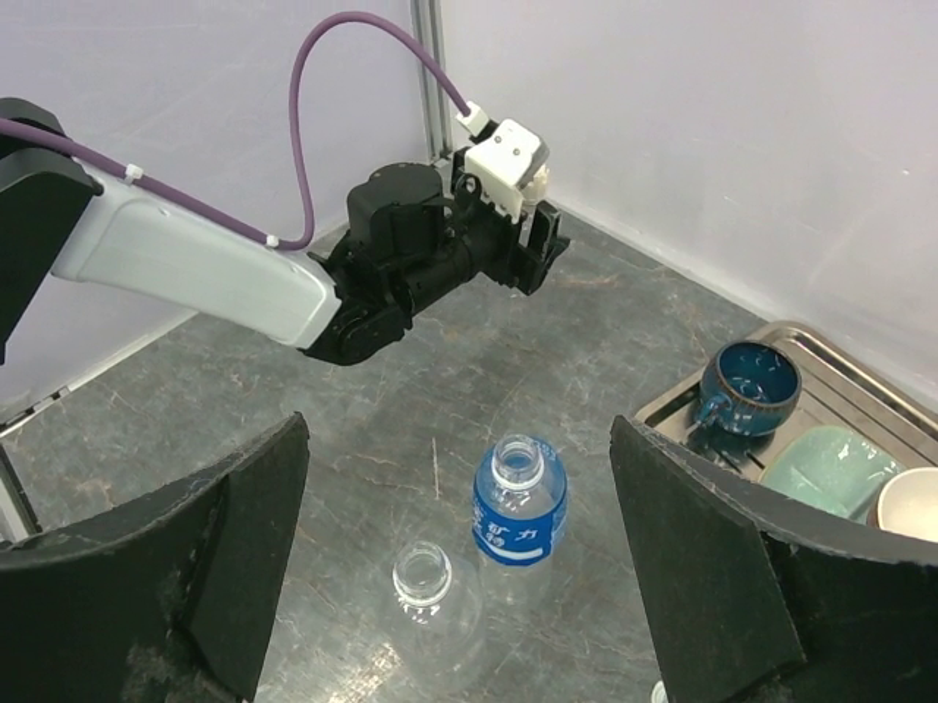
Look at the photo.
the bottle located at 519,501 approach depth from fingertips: 7.2 cm
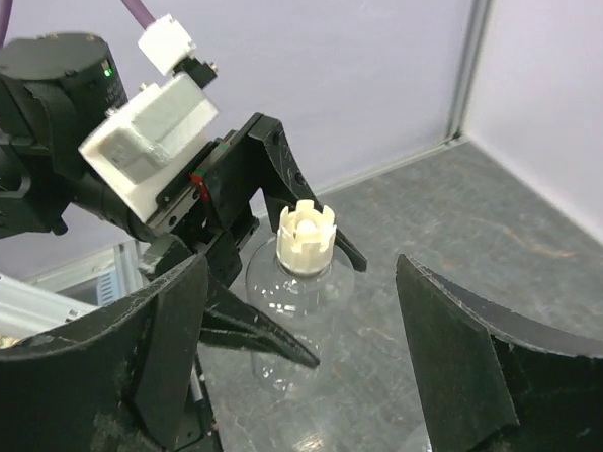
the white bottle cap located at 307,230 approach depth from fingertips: 4.6 cm
